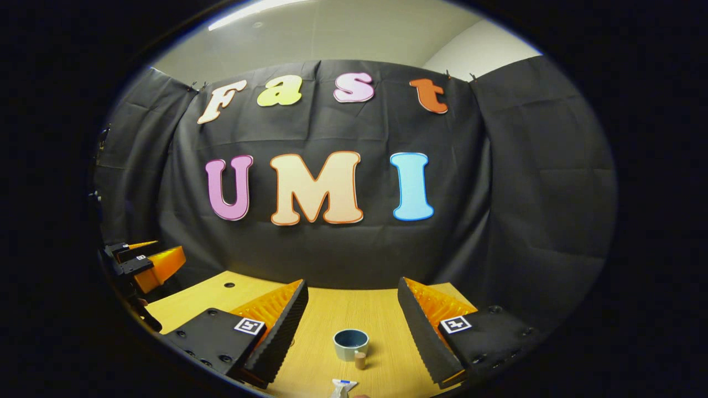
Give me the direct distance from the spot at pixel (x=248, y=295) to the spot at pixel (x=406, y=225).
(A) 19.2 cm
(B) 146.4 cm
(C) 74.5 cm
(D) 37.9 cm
(C) 74.5 cm
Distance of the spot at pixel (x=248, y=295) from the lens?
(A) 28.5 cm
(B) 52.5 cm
(B) 52.5 cm
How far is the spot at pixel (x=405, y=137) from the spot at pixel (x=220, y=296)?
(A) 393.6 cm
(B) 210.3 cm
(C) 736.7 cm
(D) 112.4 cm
(D) 112.4 cm
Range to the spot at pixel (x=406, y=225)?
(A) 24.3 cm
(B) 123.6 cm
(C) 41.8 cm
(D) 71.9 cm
(D) 71.9 cm
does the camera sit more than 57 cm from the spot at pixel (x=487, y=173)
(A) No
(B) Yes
(B) Yes
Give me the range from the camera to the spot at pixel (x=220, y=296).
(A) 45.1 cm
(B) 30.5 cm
(A) 45.1 cm
